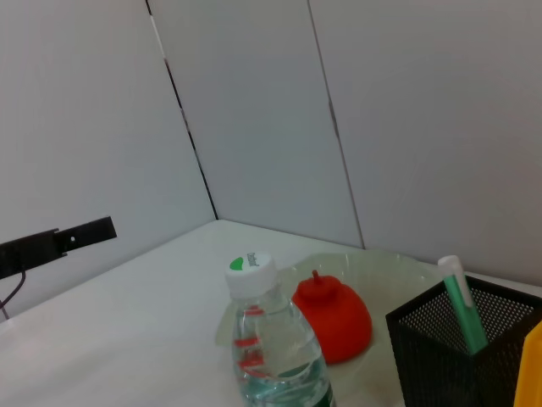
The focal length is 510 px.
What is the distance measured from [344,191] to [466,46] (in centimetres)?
26.5

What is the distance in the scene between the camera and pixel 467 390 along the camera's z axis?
11.81 inches

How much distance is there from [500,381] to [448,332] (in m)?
0.08

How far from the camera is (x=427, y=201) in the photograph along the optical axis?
23.38 inches

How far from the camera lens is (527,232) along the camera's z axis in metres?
0.52

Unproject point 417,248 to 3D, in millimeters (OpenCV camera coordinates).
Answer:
(175, 53, 636)

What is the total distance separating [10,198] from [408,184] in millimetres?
609

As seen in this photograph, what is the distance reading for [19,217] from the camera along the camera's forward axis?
823 millimetres

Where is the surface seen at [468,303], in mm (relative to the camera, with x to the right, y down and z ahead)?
(134, 69, 360)

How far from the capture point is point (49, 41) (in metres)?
0.81

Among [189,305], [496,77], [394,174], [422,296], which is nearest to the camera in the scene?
[422,296]

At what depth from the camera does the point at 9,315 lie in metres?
0.84

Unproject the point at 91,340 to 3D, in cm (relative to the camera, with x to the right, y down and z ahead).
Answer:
(-23.9, 17.5, 67.0)

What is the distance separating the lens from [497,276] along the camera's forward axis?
0.56 metres

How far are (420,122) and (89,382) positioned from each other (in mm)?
462

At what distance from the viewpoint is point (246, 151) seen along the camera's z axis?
843 millimetres

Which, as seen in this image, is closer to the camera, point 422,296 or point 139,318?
point 422,296

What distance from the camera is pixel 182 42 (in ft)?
2.80

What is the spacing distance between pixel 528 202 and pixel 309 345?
29.5 cm

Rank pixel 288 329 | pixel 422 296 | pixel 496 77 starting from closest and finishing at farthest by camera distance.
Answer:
pixel 288 329 → pixel 422 296 → pixel 496 77

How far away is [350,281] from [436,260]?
12.5 cm

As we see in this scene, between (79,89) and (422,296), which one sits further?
(79,89)

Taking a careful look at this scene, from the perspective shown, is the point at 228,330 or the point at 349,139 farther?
the point at 349,139
